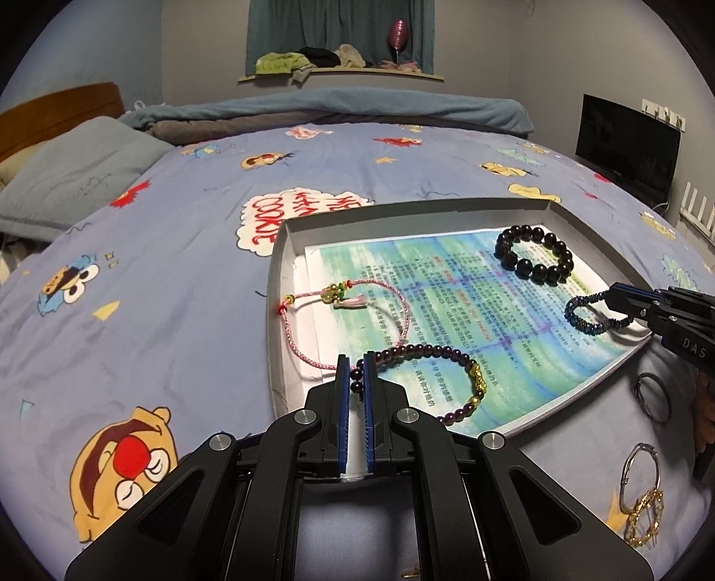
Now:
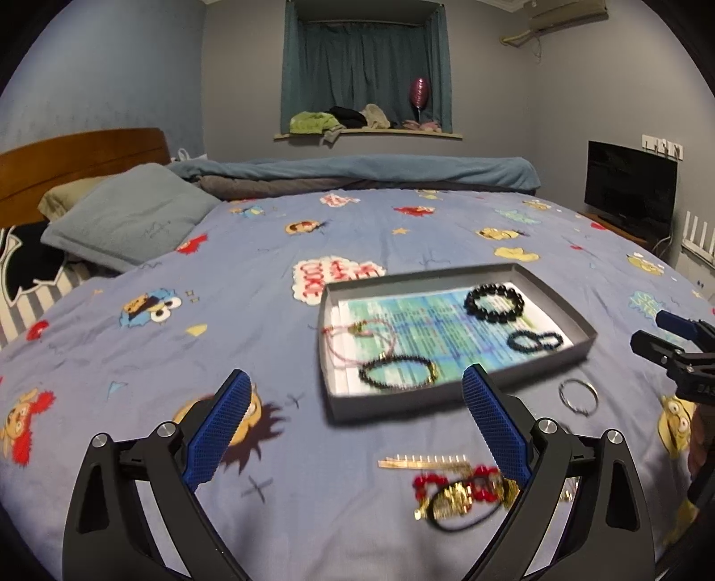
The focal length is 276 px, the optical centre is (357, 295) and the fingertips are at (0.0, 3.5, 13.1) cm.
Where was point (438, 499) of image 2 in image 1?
out of view
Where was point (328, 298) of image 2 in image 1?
[287, 241]
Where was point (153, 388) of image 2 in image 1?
[54, 412]
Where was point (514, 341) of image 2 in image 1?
[574, 314]
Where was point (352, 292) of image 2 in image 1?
[325, 233]
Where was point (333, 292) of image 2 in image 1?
[296, 233]
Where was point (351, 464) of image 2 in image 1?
out of view
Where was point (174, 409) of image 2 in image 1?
[76, 450]
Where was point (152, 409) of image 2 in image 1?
[52, 449]
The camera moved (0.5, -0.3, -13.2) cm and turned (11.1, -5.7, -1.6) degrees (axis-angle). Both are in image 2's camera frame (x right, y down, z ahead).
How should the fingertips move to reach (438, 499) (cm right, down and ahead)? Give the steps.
In image 1: out of view, so can't triangulate
Depth ≈ 14.0 cm
Right of the camera ≈ 5.4 cm
Down from the camera ≈ 13.6 cm
From the fingertips = (right, down, depth) - fingertips = (5.4, 13.6, 14.0) - (0.0, 3.5, 13.1) = (5.4, 10.1, 0.9) cm
Between the fingers? no
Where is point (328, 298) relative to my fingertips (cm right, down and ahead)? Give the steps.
In image 1: (287, 241)
Lens distortion: small
Without the rotation = (287, 241) rotated by (-11.1, 5.7, 1.6) degrees = (317, 294)
Disparity in x = 317 - 328 = -11 px
Pixels from centre = 317 - 357 = -40 px
Depth = (focal length · move right - pixels from centre · move ahead) / disparity = (276 · 0.5 - (-40) · (-13.2)) / (-11) = (138 - 528) / (-11) = -390 / (-11) = 35.5 cm
Right of the camera = (x - centre x) · depth / focal length = (328 - 357) · 35.5 / 276 = -3.7 cm
Down from the camera = (y - centre y) · depth / focal length = (298 - 295) · 35.5 / 276 = 0.4 cm
From the fingertips = (right, down, depth) - fingertips = (-3.7, 0.4, 35.5) - (0.0, 3.5, 13.1) = (-3.7, -3.1, 22.4) cm
Between the fingers? no
